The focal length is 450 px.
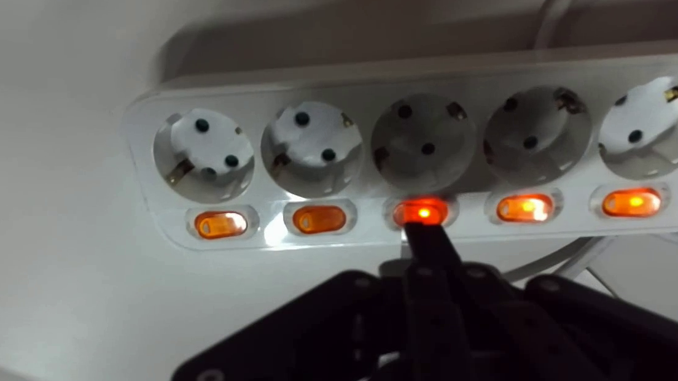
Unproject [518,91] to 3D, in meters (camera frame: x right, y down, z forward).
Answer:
(0.065, -0.036, 0.163)

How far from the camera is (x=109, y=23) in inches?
7.68

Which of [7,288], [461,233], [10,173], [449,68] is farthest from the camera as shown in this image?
[7,288]

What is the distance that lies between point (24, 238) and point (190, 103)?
14.0 centimetres

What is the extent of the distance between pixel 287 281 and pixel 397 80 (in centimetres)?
13.7

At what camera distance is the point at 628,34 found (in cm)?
19.8

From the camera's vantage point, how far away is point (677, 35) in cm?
19.8

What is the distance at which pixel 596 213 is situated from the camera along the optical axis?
18.4 centimetres

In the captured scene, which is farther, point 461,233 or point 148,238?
point 148,238

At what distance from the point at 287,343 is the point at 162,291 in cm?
18.3

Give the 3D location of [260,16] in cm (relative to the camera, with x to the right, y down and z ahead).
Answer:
(-3.3, -7.4, 19.5)

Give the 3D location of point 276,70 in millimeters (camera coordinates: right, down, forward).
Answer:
(-26, -50, 188)

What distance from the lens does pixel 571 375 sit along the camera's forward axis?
7.8 centimetres

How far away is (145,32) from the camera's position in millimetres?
197

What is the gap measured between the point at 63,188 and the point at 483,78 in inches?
7.96

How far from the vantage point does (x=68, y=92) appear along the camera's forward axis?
8.12 inches

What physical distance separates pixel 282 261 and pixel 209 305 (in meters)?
0.053

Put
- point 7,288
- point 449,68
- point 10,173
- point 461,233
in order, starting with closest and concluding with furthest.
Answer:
point 449,68
point 461,233
point 10,173
point 7,288

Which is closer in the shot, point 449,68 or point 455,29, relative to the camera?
point 449,68

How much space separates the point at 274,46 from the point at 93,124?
0.093 metres

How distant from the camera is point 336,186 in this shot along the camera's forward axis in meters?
0.184

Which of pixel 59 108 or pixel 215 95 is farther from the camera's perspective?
pixel 59 108

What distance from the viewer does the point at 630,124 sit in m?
0.182
